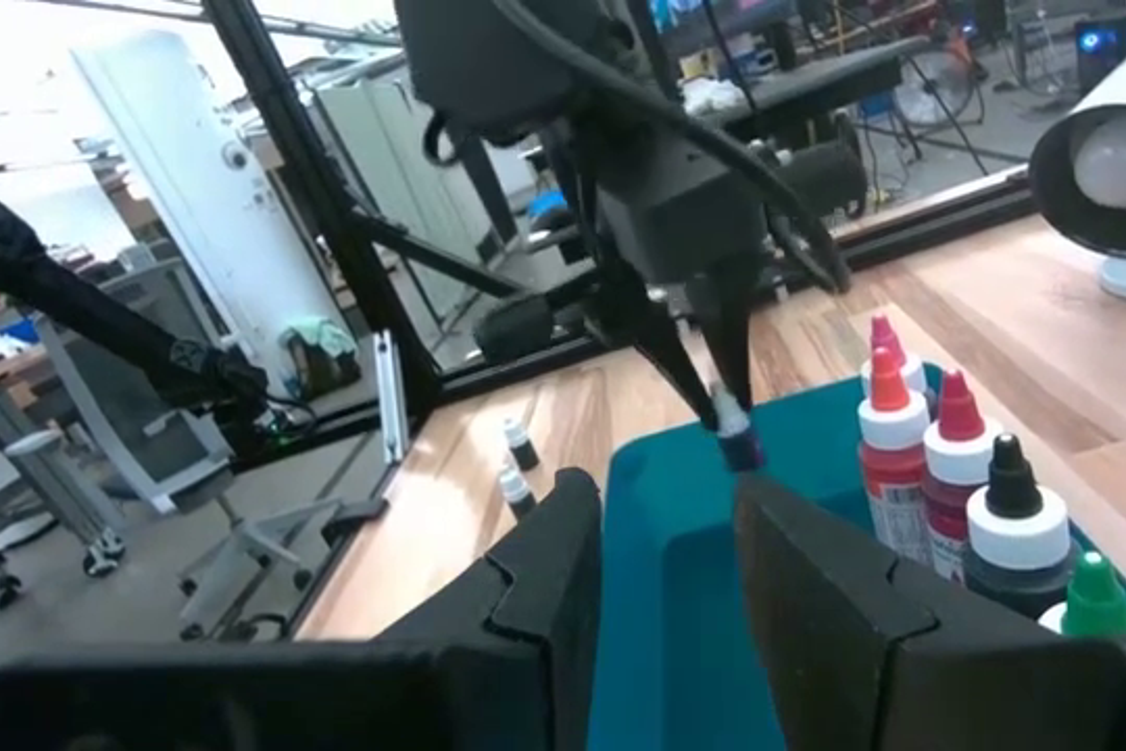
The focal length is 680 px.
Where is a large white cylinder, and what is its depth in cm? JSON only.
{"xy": [213, 195], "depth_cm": 380.6}
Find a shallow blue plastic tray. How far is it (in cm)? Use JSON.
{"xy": [680, 697], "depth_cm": 31.3}
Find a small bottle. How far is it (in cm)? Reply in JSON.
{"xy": [1093, 614], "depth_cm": 15.5}
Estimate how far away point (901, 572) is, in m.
0.070
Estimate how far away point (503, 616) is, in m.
0.062
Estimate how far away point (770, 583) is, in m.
0.087
